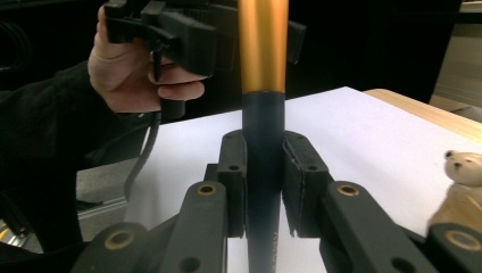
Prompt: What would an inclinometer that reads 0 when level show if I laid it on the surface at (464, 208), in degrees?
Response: 84 deg

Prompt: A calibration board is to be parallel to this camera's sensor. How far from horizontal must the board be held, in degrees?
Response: 62 deg

